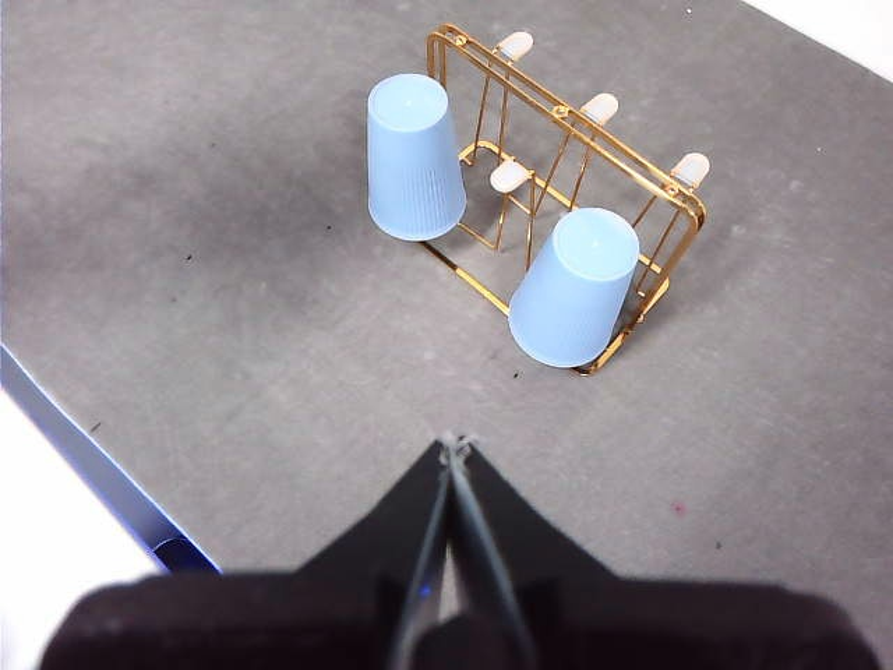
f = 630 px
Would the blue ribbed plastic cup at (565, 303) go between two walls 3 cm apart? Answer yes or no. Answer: No
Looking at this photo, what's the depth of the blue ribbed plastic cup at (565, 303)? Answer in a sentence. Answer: Measured from the camera, the blue ribbed plastic cup at (565, 303) is 41.6 cm away.
